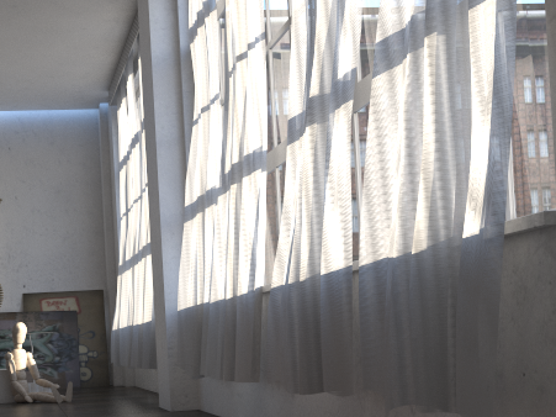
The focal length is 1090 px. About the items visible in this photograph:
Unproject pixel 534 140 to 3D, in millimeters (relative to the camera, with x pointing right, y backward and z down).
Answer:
(773, -3422, -202)

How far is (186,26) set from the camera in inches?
361

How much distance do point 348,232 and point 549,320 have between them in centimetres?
139

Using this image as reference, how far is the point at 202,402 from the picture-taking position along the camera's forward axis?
28.4 feet

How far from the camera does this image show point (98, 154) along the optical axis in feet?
51.8

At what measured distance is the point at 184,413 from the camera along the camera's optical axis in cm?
842

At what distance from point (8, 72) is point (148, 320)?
14.4 feet

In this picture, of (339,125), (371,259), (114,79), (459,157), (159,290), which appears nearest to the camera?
(459,157)

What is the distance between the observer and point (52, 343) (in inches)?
595

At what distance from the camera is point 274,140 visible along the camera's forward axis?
6.55 meters

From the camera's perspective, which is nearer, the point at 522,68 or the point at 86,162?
the point at 522,68

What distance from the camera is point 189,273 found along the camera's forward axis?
8294 mm

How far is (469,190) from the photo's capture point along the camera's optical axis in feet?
10.6

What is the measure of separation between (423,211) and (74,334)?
12401mm

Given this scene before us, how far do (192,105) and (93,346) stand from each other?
23.1 ft

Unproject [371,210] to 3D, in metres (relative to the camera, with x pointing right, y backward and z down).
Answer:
(0.33, -3.95, 0.01)

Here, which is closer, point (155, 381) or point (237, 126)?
point (237, 126)

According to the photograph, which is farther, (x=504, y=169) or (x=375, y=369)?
(x=375, y=369)

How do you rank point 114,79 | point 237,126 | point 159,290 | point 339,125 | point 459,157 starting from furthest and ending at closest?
point 114,79, point 159,290, point 237,126, point 339,125, point 459,157

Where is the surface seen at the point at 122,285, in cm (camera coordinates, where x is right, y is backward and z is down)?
(-190, -1326, 94)

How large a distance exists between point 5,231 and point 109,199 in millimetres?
1553

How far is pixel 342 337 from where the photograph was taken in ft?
14.3

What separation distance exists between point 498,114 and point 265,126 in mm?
3432
